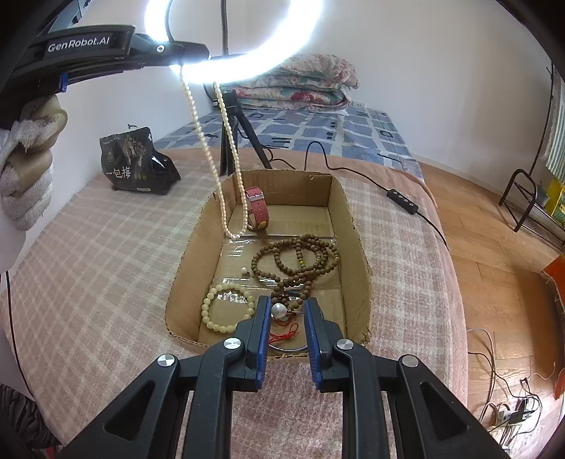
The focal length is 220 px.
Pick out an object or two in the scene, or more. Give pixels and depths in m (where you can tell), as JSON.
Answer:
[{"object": "black snack bag", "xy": [134, 166], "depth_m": 0.373}, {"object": "pearl necklace", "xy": [208, 155]}, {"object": "pearl pin", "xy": [279, 311]}, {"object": "checked blanket", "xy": [106, 265], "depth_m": 0.268}, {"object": "cardboard box", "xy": [357, 247], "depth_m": 0.217}, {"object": "red watch", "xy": [260, 208], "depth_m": 0.268}]

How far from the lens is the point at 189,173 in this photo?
0.46 meters

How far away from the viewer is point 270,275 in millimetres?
242

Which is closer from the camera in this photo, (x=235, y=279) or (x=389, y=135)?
(x=235, y=279)

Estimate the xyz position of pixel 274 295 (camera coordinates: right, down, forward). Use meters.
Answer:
(-0.010, 0.053, 0.228)

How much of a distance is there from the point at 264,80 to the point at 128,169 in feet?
2.79

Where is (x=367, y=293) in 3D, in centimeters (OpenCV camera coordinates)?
(7.3, 4.2, 17.6)

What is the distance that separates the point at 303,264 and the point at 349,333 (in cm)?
9.7

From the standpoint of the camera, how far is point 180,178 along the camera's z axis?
17.31 inches

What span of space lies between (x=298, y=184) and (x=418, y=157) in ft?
4.99

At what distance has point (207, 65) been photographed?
22.4cm

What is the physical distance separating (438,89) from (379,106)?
0.49 metres

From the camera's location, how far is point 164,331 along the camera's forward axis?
208mm

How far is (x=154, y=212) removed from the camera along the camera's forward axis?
0.36 meters

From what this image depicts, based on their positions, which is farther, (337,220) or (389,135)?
(389,135)

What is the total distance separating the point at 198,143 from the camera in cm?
62.3

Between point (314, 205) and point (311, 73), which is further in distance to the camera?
point (311, 73)

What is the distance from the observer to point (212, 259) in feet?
0.85
